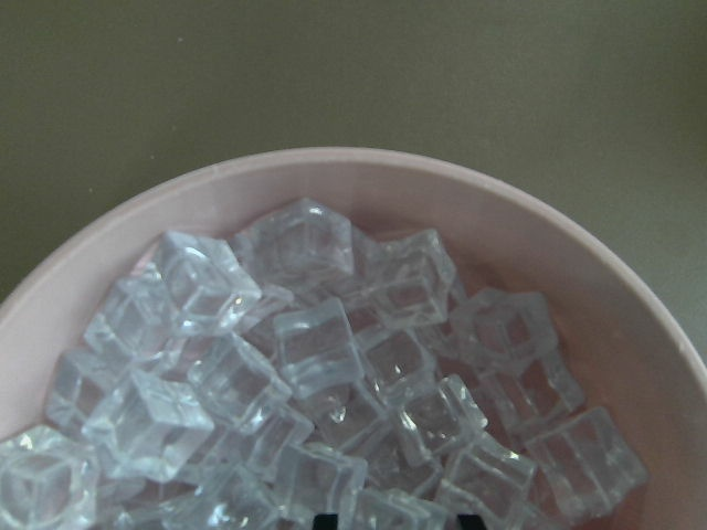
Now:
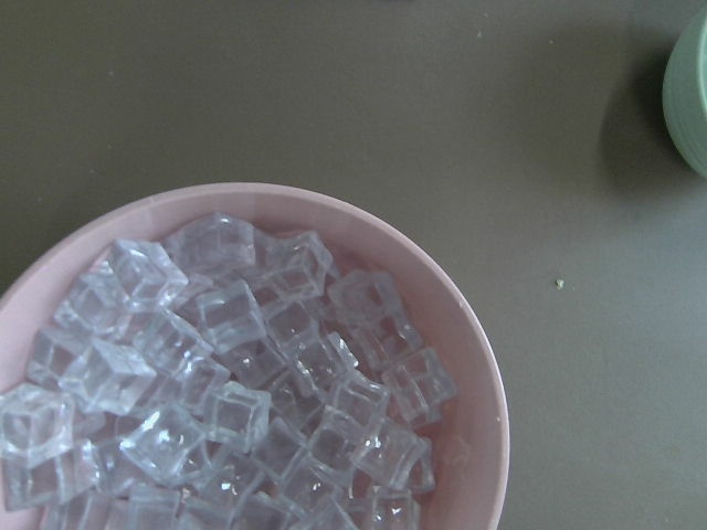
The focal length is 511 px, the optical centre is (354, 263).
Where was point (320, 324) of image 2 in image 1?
[436, 362]
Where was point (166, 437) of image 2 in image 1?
[223, 516]
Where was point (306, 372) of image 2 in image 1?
[413, 428]
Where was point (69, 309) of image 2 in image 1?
[104, 326]
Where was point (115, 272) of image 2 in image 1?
[163, 277]
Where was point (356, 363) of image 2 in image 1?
[484, 421]
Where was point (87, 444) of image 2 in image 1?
[121, 514]
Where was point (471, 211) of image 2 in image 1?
[627, 220]
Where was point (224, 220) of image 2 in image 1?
[314, 210]
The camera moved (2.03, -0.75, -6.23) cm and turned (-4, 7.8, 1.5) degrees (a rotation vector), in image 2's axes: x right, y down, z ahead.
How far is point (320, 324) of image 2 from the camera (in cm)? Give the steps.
In image 1: (436, 362)
Lens distortion: small
With the camera's turn undone = (436, 362) rotated by (4, -7.8, -1.5) degrees = (367, 323)
Parallax in x = 367 - 320 = 47 px
Pixels from centre = 367 - 354 = 13 px
Depth = (focal length * move right - pixels from centre * move ahead) / parallax = (511 * 2.03 - 13 * (-6.23)) / 47 = (1037.33 - (-80.99)) / 47 = 1118.32 / 47 = 23.8 cm
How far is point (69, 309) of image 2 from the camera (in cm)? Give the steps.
In image 1: (104, 326)
Lens distortion: small
With the camera's turn undone = (104, 326) rotated by (4, -7.8, -1.5) degrees = (15, 302)
Parallax in x = 15 - 69 = -54 px
Pixels from centre = 15 - 354 = -339 px
Depth = (focal length * move right - pixels from centre * move ahead) / parallax = (511 * 2.03 - (-339) * (-6.23)) / (-54) = (1037.33 - 2111.97) / (-54) = -1074.64 / (-54) = 19.9 cm
